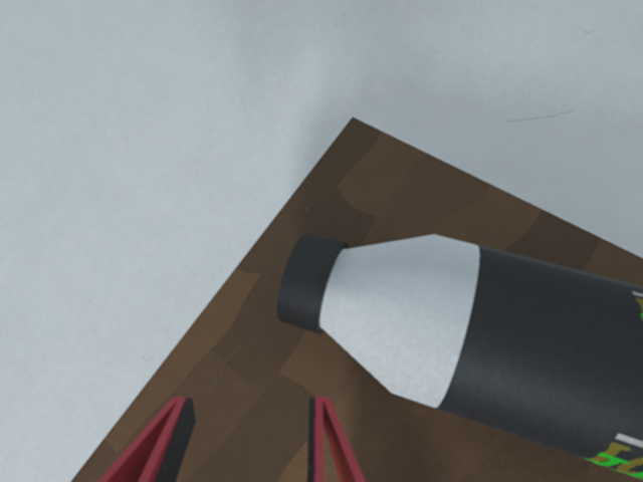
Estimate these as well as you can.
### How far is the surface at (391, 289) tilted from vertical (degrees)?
65

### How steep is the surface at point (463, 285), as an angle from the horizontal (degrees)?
12

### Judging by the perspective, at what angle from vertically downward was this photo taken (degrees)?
23

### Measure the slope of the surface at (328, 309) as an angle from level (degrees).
47

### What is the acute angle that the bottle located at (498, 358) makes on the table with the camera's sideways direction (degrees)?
19

